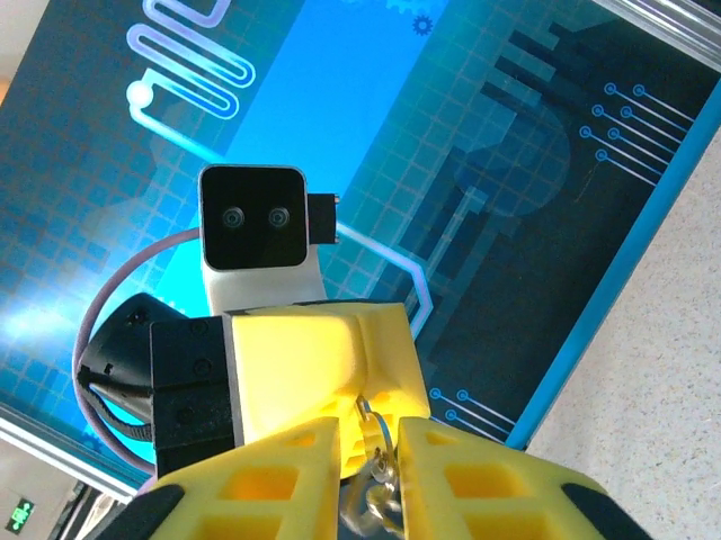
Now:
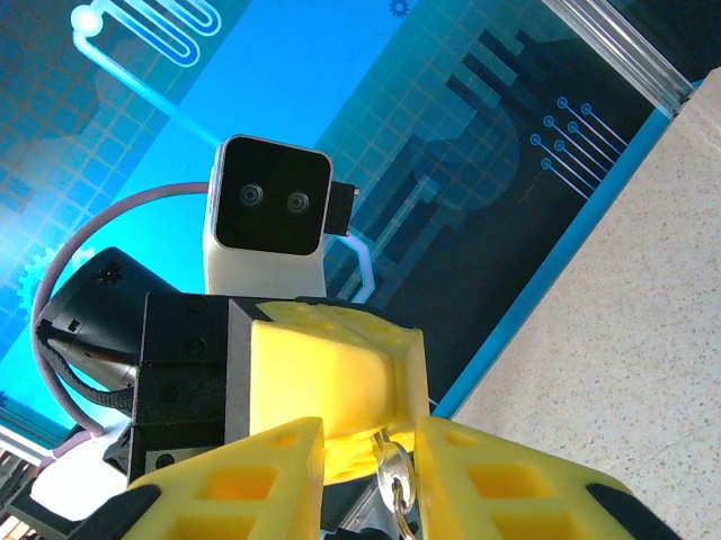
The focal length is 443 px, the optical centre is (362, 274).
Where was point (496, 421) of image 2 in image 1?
[580, 438]
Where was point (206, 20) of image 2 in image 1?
[242, 73]
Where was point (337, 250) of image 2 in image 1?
[390, 273]
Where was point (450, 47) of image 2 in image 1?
[479, 55]
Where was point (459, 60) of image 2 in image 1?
[490, 65]
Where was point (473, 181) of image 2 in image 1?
[523, 185]
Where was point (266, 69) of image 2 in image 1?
[301, 108]
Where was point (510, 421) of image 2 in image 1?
[595, 437]
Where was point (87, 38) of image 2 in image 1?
[141, 109]
